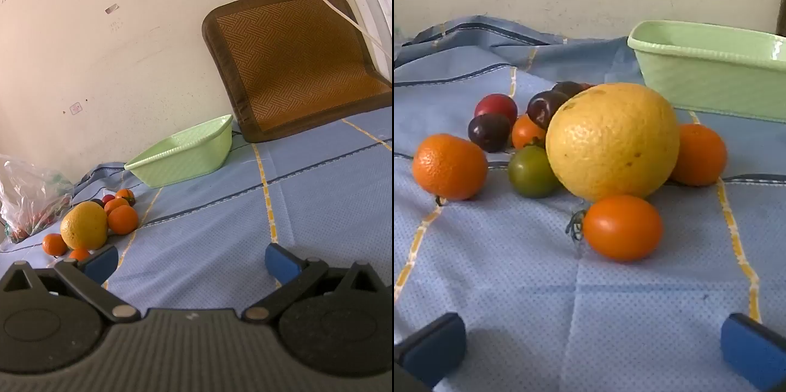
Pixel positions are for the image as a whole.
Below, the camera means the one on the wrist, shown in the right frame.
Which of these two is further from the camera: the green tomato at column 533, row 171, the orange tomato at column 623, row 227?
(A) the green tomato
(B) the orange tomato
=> A
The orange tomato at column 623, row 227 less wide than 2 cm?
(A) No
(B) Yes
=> A
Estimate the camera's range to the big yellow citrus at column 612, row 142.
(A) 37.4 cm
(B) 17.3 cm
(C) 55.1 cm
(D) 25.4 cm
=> B
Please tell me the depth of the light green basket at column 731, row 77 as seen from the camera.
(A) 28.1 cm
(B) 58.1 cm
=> A
